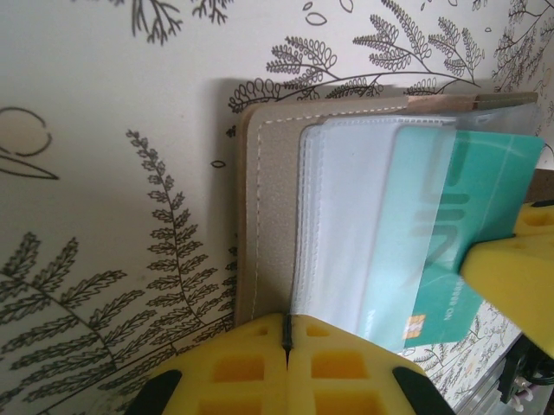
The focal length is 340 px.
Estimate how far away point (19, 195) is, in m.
0.052
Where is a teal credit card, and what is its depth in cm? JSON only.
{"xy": [491, 168], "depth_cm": 11.0}
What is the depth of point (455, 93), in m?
0.121
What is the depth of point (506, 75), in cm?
14.3
